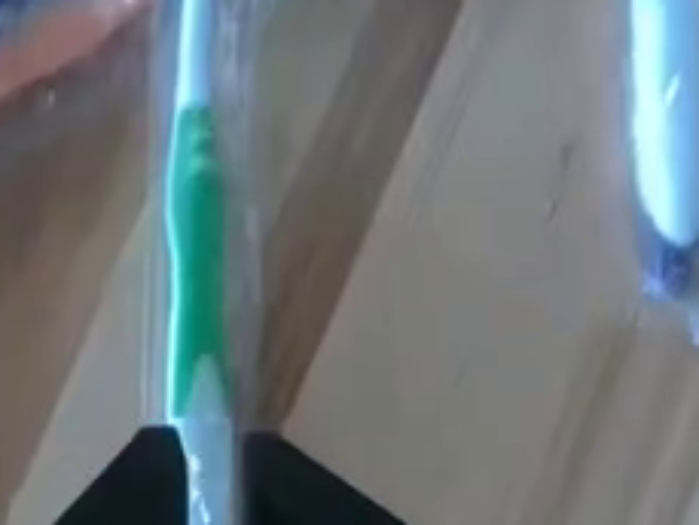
From the lens, the green wrapped toothbrush located at 190,215 is about 19.5 cm away.
By my estimate, the surface at 312,370 is 20.1 cm from the camera.
The surface at 477,117 and the surface at 300,477 differ in depth, and the closer of them is the surface at 300,477.
